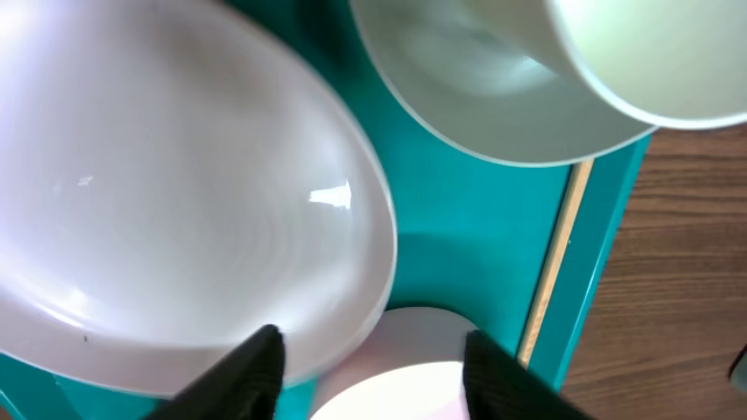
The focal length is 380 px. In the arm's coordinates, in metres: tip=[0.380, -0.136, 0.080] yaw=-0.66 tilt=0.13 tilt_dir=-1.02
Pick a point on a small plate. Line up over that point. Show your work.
Small plate: pixel (494, 104)
Where the gripper would land: (353, 215)
Error right in the picture ≈ 0.052 m
Error up in the picture ≈ 0.044 m
Picture right, in the arm's axes = (cos(yaw), sin(yaw)) = (cos(-0.66), sin(-0.66)) = (0.790, -0.613)
Picture up, in the arm's axes = (-sin(yaw), cos(yaw)) = (0.613, 0.790)
Move = error right · picture right + error up · picture up = 0.052 · (0.790, -0.613) + 0.044 · (0.613, 0.790) = (0.068, 0.003) m
Goal = tip + move = (0.380, -0.136) + (0.068, 0.003) = (0.448, -0.133) m
Distance to move = √(0.068² + 0.003²) = 0.068 m
Lined up to begin with (within 0.02 m)? 0.068 ≥ 0.02, so no
